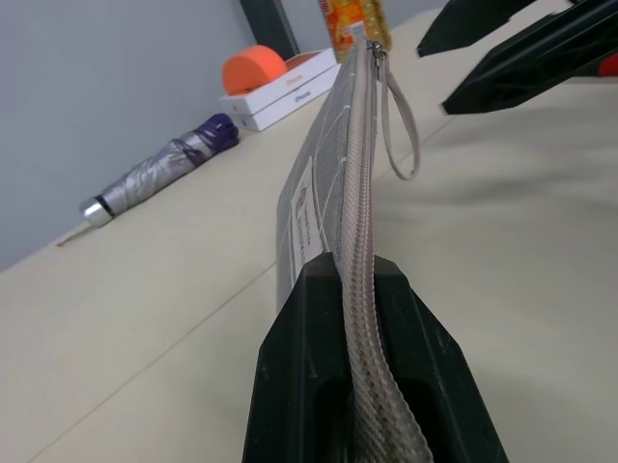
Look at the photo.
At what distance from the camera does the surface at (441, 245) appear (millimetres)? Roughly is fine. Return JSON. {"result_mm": 233}
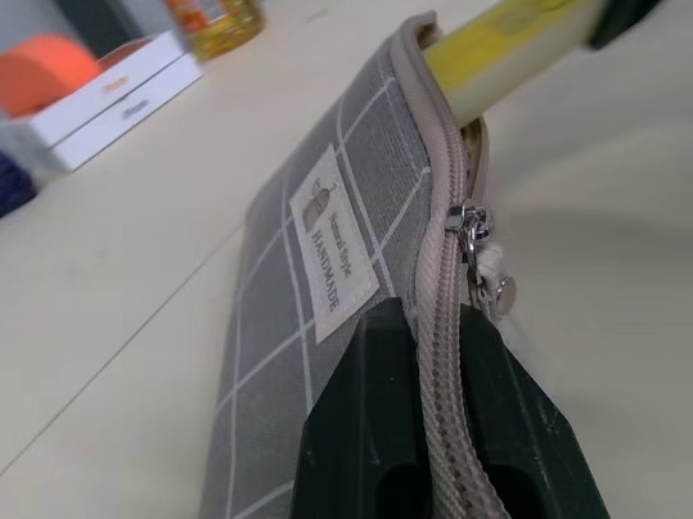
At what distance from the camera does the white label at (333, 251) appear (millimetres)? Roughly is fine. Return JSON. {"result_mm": 138}
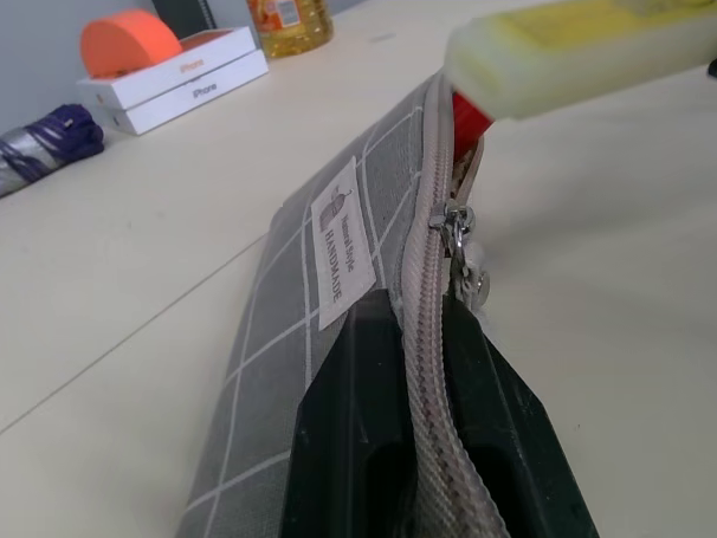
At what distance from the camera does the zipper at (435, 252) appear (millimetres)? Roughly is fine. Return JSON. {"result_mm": 85}
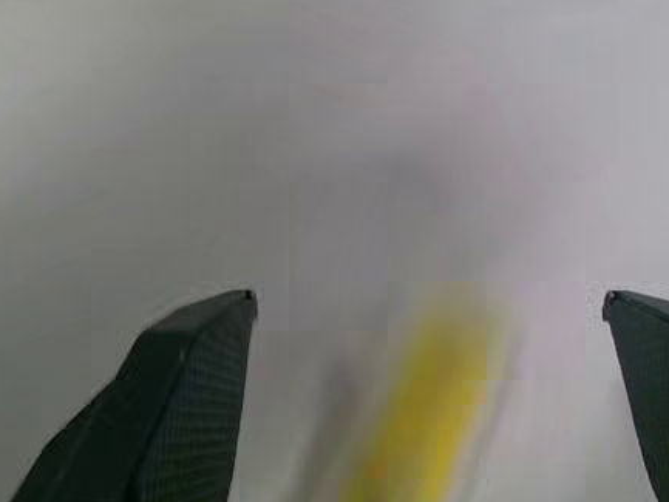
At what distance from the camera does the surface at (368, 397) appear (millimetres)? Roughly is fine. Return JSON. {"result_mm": 118}
